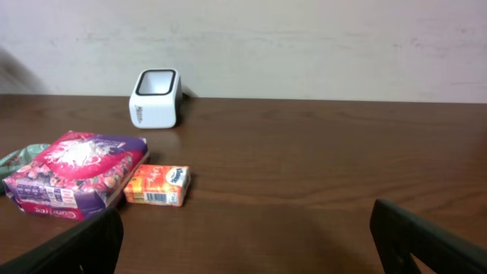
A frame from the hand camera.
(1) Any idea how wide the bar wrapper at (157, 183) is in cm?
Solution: 5.0
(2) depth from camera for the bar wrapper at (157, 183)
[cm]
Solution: 30.6
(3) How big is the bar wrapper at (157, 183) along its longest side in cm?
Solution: 7.4
